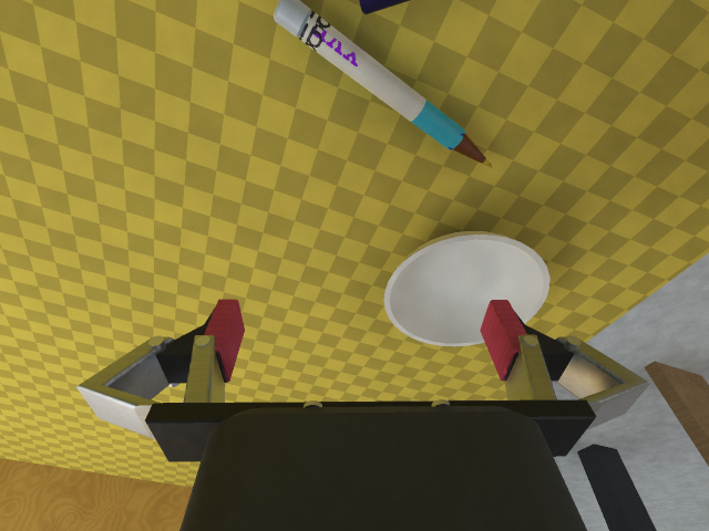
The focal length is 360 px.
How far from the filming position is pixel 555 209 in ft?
0.593

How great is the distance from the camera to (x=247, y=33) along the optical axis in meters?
0.135

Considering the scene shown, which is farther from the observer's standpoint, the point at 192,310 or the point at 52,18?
the point at 192,310

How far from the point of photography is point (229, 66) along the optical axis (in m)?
0.143

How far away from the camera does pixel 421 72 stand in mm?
142

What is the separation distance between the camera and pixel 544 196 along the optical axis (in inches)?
6.93

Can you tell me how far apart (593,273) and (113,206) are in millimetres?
269

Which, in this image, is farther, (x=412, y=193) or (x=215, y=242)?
(x=215, y=242)

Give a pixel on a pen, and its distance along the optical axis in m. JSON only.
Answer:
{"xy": [373, 76], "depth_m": 0.134}

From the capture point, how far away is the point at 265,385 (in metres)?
0.304

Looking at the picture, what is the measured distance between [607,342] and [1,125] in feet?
5.583

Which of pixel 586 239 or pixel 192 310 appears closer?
pixel 586 239

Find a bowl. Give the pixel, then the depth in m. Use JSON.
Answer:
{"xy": [463, 285], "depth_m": 0.213}

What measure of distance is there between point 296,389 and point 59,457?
353 mm

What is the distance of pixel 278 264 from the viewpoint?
0.212 metres

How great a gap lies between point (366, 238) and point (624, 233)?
13.6 cm

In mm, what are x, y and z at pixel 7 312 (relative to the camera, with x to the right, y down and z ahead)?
(-243, 33, 251)

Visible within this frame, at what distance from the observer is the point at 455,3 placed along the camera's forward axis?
0.127 metres

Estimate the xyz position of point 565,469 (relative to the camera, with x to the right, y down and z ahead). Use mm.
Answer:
(1309, 1267, 2223)
